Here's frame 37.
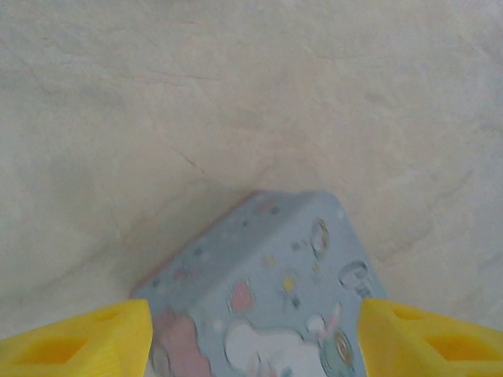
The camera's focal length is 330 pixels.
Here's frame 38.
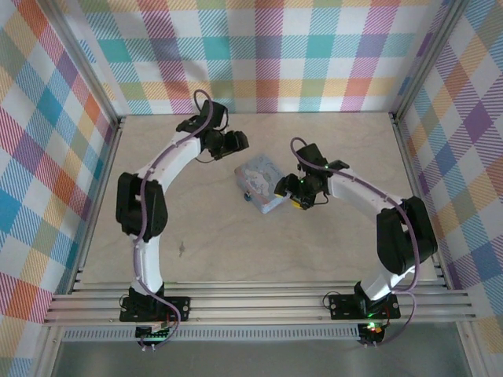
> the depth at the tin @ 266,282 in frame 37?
roughly 16.9 cm
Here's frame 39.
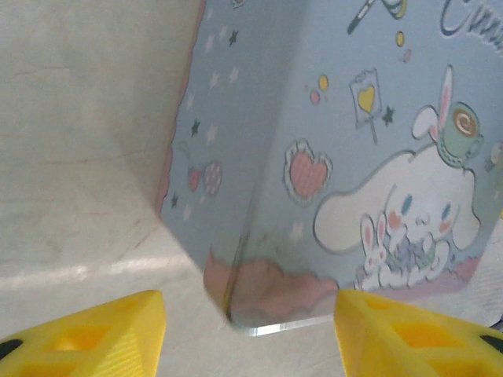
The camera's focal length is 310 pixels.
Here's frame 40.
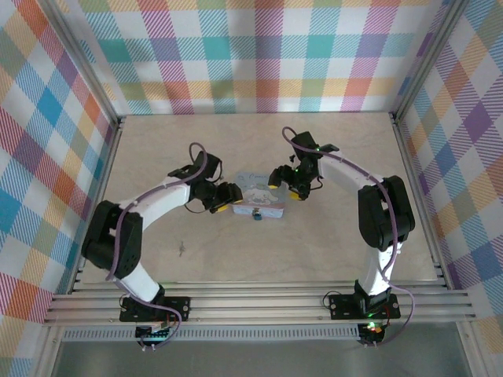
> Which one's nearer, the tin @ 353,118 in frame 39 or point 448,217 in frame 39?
the tin @ 353,118 in frame 39
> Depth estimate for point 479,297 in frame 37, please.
roughly 41.3 cm
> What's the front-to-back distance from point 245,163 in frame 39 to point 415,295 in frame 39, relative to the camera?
roughly 5.6 cm
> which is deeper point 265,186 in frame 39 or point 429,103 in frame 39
point 429,103 in frame 39
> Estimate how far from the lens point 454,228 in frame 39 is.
roughly 14.5 cm
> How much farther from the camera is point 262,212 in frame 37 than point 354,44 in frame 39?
12.0 cm
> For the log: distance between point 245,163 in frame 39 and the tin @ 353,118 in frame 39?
roughly 3.5 cm
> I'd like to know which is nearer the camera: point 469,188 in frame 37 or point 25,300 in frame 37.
point 25,300 in frame 37
